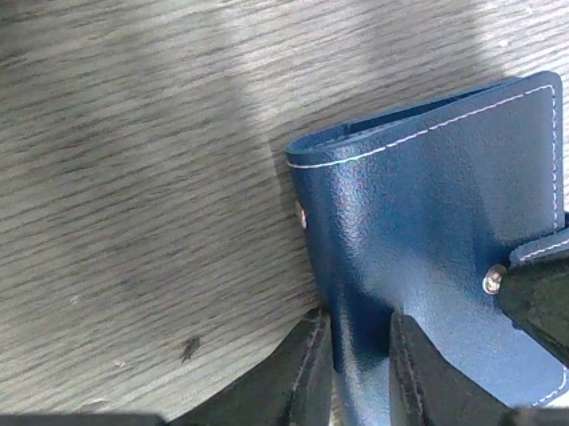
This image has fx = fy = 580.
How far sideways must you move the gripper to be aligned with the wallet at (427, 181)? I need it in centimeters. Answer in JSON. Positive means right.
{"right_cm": 1.7}

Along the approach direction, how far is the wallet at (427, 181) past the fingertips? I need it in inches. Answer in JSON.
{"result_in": 0.7}

